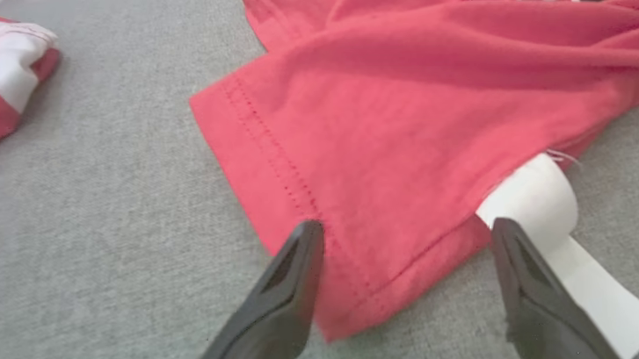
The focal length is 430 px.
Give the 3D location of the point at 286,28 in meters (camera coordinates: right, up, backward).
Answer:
(-0.014, 0.069, -0.207)

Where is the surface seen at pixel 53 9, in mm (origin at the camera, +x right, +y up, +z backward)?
(-174, 113, -322)

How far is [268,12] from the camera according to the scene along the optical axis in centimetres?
22.1

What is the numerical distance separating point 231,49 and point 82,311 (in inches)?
5.29

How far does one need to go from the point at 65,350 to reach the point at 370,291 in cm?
8.9

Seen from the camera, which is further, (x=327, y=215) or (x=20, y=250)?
(x=20, y=250)

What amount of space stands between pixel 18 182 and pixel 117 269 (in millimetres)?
71

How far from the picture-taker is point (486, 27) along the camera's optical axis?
14.3cm

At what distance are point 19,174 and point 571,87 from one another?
0.693ft

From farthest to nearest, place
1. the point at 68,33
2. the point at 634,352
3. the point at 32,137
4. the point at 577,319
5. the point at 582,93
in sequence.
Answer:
the point at 68,33 > the point at 32,137 > the point at 582,93 > the point at 634,352 > the point at 577,319

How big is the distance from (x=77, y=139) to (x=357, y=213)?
0.439ft

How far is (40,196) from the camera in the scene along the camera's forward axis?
17.9cm

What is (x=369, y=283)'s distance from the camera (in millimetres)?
116

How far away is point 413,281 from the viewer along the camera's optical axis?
0.12 meters

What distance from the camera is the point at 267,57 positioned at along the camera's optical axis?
16.1 cm

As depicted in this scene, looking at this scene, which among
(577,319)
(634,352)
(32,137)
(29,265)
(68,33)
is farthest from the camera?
(68,33)

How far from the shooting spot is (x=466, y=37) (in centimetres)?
13.7

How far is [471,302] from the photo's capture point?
0.11 meters

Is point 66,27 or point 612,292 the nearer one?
point 612,292

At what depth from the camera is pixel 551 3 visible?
0.14 m

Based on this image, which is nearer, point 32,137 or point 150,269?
point 150,269

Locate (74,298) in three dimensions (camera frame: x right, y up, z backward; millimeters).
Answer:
(-74, -37, -144)

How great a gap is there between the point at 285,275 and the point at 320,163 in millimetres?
51
